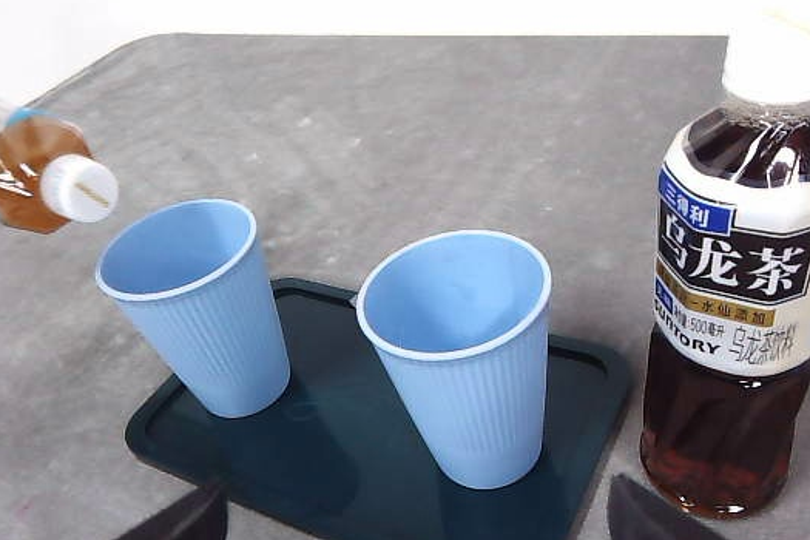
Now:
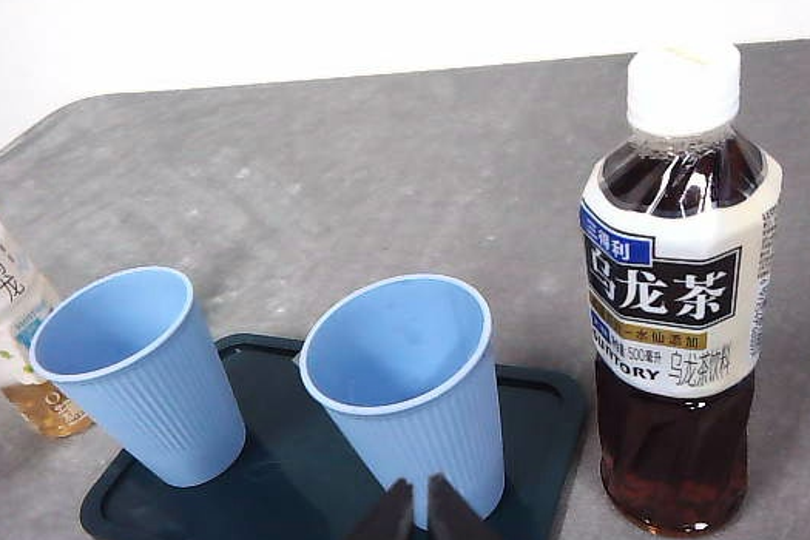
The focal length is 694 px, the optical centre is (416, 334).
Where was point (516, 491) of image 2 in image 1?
[550, 457]
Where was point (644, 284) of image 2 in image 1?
[718, 254]
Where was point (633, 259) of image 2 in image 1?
[710, 227]
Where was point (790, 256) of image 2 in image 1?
out of view
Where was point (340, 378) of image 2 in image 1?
[393, 323]
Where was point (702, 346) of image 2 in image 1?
[768, 323]
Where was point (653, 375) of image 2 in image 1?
[713, 349]
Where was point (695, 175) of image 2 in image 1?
[783, 148]
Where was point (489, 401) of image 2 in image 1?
[539, 363]
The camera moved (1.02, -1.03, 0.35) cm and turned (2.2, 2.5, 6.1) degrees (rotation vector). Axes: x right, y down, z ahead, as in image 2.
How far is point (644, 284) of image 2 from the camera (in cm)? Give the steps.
In image 1: (718, 254)
Lens distortion: small
Corrected for the turn = (718, 254) rotated by (-2.2, -2.5, -6.1) degrees = (673, 253)
Parallax in y = 253 - 284 = -31 px
Pixels from centre = 253 - 334 = -81 px
Depth = (focal length * move down - pixels from centre * move ahead) / parallax = (694 * (-1.03) - (-81) * 0.35) / (-31) = (-714.82 - (-28.35)) / (-31) = -686.47 / (-31) = 22.1 cm
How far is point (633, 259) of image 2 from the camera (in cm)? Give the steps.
In image 1: (710, 227)
Lens distortion: small
Corrected for the turn = (710, 227) rotated by (-2.2, -2.5, -6.1) degrees = (662, 227)
Parallax in y = 227 - 259 = -32 px
Pixels from centre = 227 - 334 = -107 px
Depth = (focal length * move down - pixels from centre * move ahead) / parallax = (694 * (-1.03) - (-107) * 0.35) / (-32) = (-714.82 - (-37.45)) / (-32) = -677.37 / (-32) = 21.2 cm
